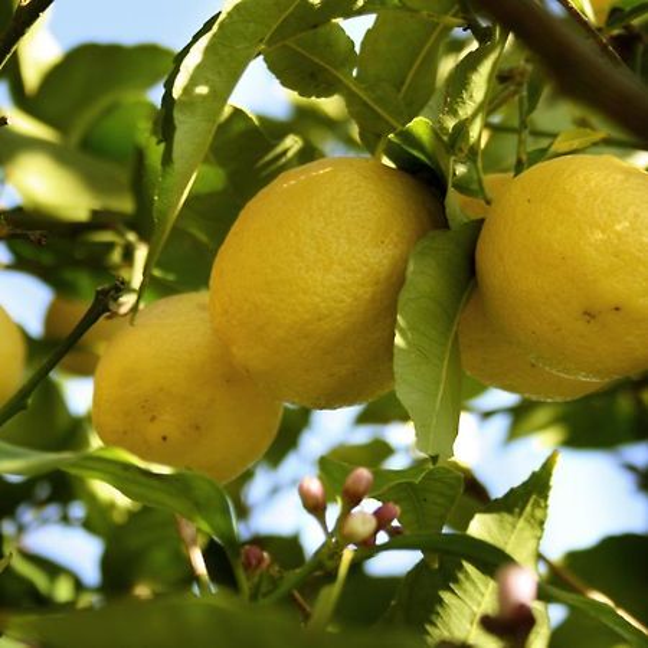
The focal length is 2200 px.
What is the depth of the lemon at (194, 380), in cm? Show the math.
Opposite edges: (126, 324), (232, 480)
Actual size ≈ 5.7 cm
Size in pixels = √((232 − 126)² + (480 − 324)²) = 189 px
Depth = focal length × actual size / size in pixels = 2200 × 5.7 / 189 = 66.3 cm
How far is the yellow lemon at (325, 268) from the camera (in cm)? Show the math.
Opposite edges: (361, 158), (284, 402)
Actual size ≈ 7.1 cm
Size in pixels = √((361 − 284)² + (402 − 158)²) = 256 px
Depth = focal length × actual size / size in pixels = 2200 × 7.1 / 256 = 61.0 cm
